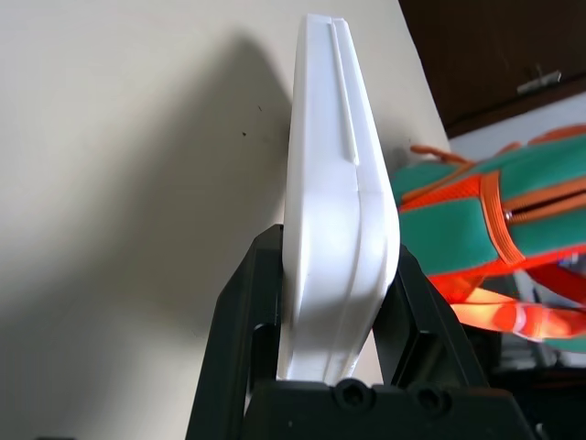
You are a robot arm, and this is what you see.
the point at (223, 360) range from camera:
7 cm
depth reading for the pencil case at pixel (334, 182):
10 cm
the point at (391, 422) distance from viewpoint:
6 cm
